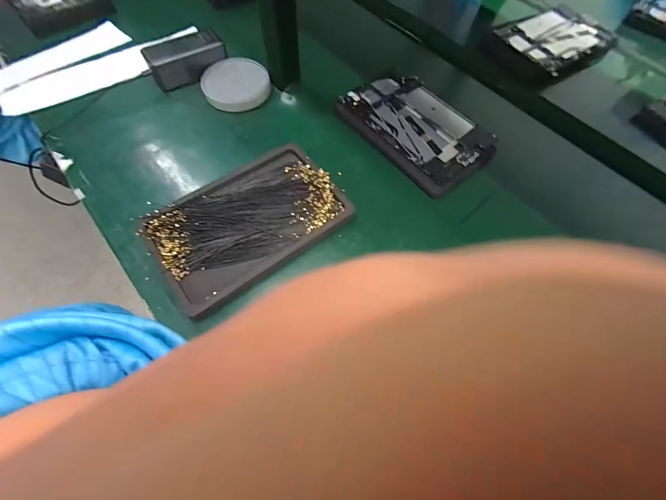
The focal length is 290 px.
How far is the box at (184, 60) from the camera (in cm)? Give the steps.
Edges: (149, 69), (225, 46)
Actual span ≈ 13.1 cm
Span in the image = √((225 − 149)² + (69 − 46)²) = 79 px
Distance from the camera = focal length × actual span / span in the image = 290 × 13.1 / 79 = 48.1 cm
